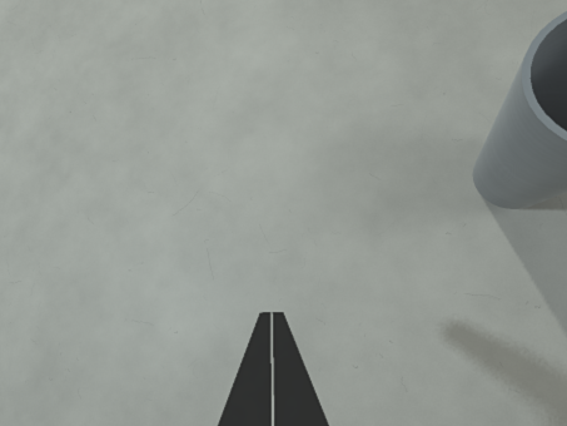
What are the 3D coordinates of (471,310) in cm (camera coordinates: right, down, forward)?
(11.8, 6.2, 22.6)

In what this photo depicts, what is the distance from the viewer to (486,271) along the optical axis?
0.754 feet

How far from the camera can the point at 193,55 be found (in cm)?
32.7

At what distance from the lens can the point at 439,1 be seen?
0.285 meters

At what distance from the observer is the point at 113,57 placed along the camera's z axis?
0.350m

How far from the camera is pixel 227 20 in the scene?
32.9 centimetres

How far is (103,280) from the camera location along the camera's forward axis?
290 mm

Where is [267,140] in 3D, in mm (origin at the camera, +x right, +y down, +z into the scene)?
(-14, -58, 288)

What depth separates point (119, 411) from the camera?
259 millimetres

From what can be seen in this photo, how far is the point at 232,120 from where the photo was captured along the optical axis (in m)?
0.301

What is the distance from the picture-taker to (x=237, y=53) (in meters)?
0.317

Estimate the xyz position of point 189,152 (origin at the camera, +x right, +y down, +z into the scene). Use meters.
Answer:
(-0.081, -0.051, 0.302)
